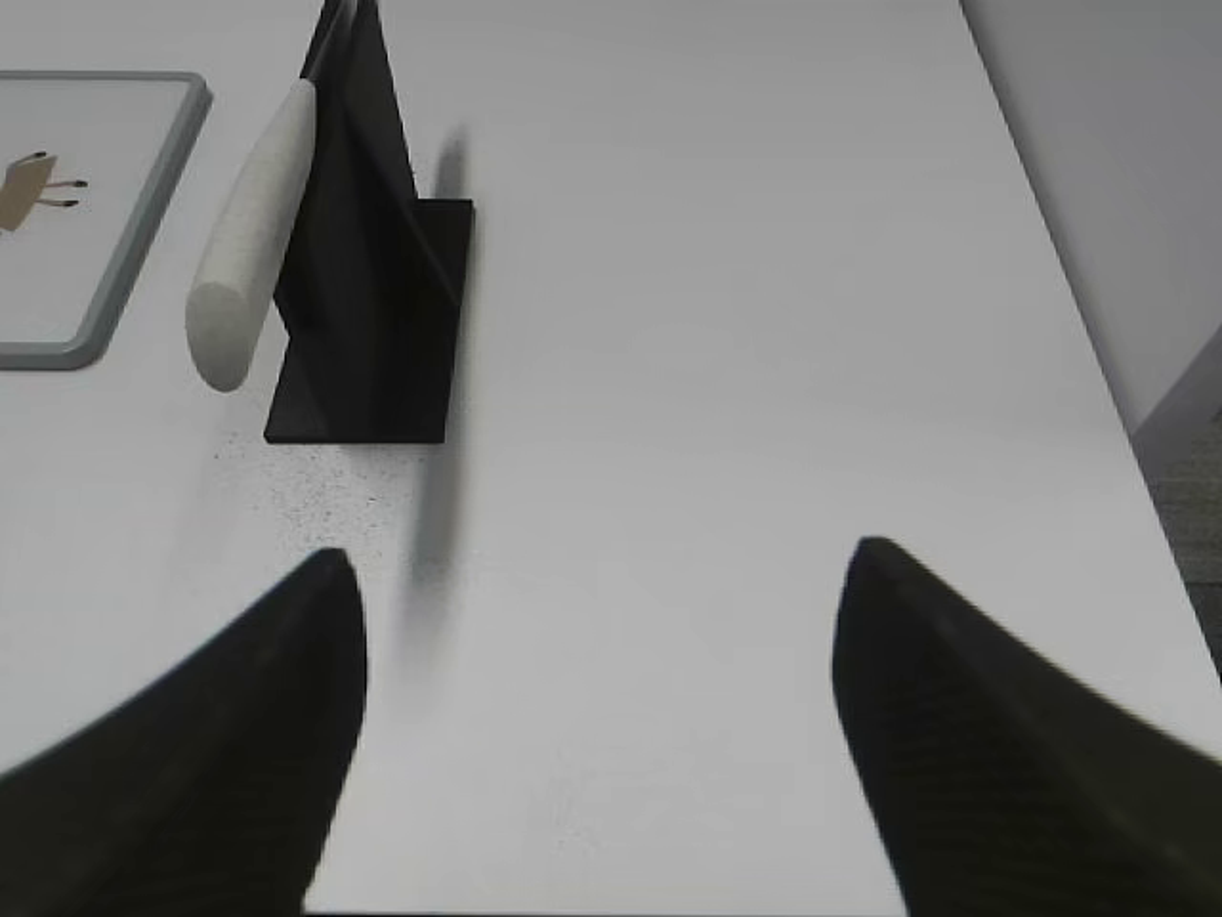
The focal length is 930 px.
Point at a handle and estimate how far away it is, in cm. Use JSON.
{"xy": [243, 256], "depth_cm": 27.9}
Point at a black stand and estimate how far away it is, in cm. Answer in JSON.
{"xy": [371, 285], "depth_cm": 40.8}
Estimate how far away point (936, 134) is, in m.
0.541
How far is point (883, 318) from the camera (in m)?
0.461
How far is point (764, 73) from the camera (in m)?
0.574
